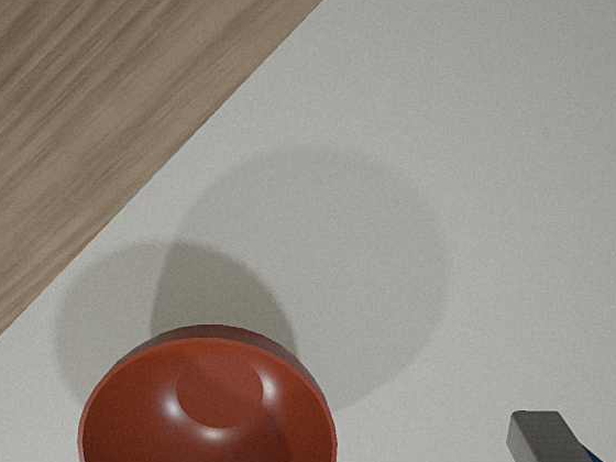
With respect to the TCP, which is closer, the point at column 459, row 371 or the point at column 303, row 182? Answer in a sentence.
Among the point at column 459, row 371 and the point at column 303, row 182, the end effector's fingertips are closer to the point at column 303, row 182.
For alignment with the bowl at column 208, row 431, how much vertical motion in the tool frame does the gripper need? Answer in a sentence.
From the hand camera's perspective, the bowl at column 208, row 431 is offset from the gripper centerline by 20.3cm down.
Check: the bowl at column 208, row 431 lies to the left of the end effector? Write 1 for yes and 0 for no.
1
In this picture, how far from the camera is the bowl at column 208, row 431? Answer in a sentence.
The camera depth at the bowl at column 208, row 431 is 40.7cm.
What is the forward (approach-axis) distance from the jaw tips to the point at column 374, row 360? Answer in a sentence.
The forward offset of the point at column 374, row 360 from the gripper's fingertips along the gripper's pointing direction is 26.1cm.
